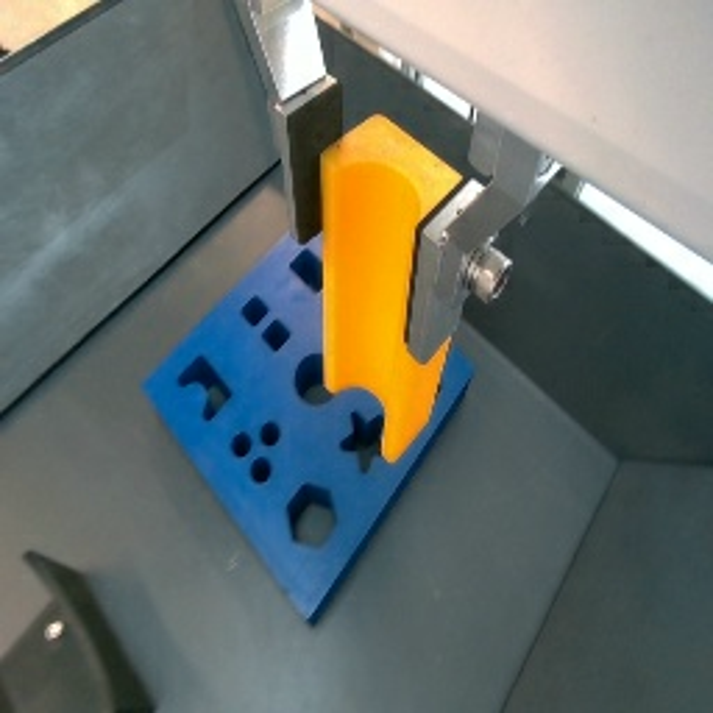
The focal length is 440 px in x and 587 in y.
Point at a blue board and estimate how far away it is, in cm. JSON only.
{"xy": [302, 472], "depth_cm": 38.1}
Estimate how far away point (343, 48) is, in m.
0.465
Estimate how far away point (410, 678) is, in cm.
36.4
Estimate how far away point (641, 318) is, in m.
0.366
